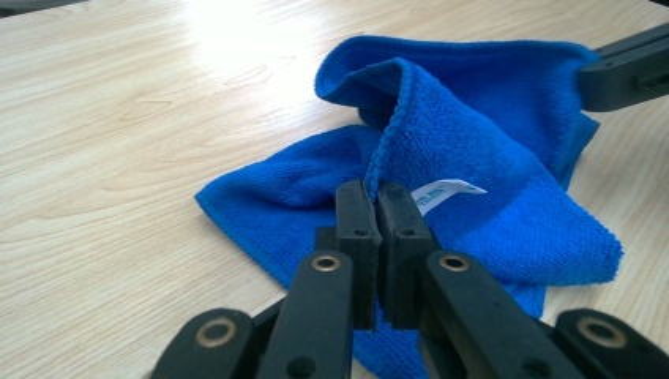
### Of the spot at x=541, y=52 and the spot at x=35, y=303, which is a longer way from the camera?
spot at x=541, y=52

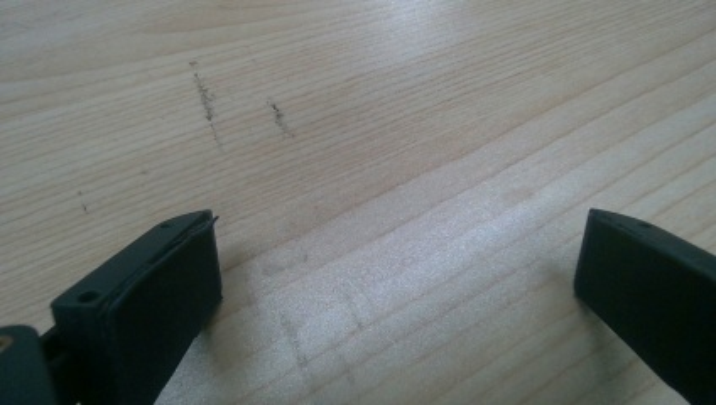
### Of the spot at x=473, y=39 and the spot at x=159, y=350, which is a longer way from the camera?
spot at x=473, y=39

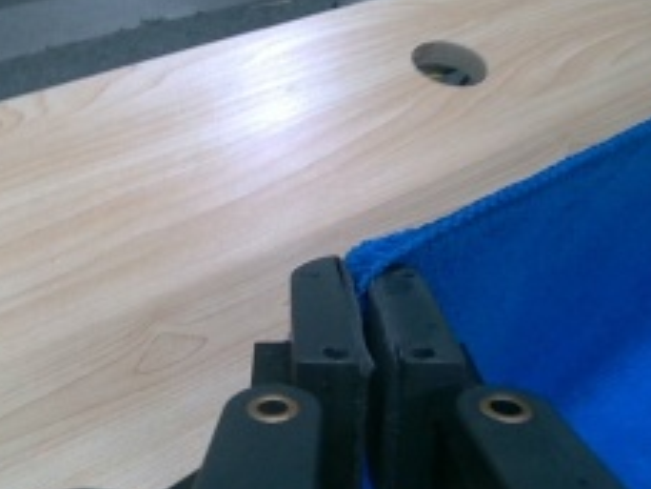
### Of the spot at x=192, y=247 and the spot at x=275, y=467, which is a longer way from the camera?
spot at x=192, y=247

